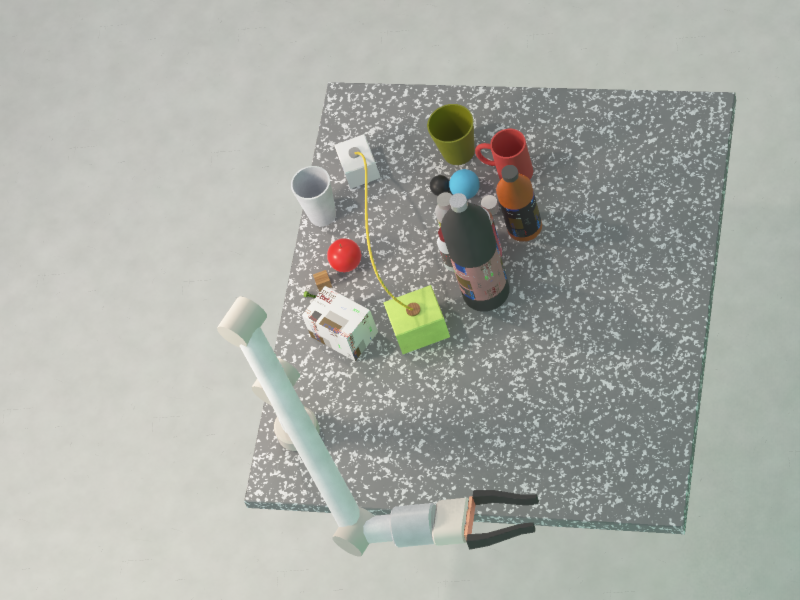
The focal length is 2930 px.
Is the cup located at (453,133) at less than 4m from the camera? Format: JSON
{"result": false}
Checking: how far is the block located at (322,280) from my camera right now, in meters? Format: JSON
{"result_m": 5.43}
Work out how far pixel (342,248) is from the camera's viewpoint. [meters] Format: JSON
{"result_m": 5.42}
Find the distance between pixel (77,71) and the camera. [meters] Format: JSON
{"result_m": 6.92}
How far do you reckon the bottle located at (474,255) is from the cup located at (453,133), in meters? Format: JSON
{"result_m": 0.43}
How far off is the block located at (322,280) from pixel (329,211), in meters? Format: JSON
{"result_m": 0.14}
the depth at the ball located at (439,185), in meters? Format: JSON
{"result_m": 5.47}
